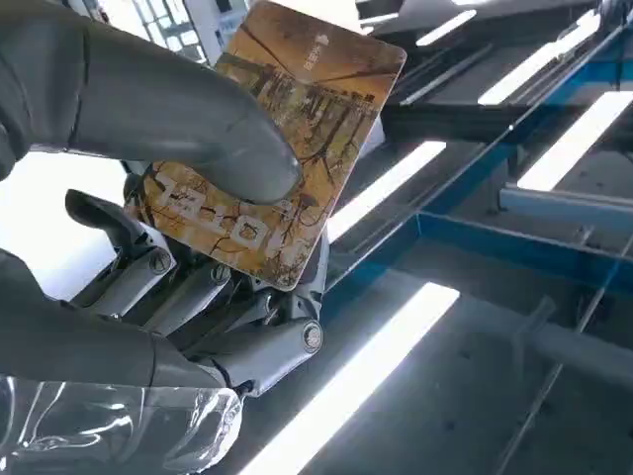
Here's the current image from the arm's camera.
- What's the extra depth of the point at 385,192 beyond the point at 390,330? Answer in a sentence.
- That's about 110 centimetres.
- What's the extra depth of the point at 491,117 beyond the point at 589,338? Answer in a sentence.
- That's about 178 centimetres.
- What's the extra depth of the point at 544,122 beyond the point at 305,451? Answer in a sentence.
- That's about 199 centimetres.
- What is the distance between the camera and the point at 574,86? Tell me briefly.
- 394 centimetres.
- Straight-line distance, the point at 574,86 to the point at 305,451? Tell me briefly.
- Roughly 392 centimetres in a straight line.
